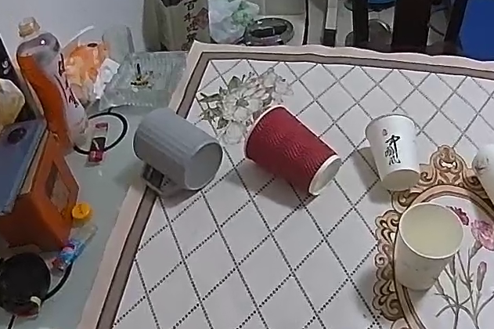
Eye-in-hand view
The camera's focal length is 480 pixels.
If a tool sweeps the red ribbed cup rightward in the camera image, does the red ribbed cup get closer to the grey mug?
Answer:
no
A person facing the same way as the camera: which side of the red ribbed cup is the grey mug on for them, right or left?
Answer:
left
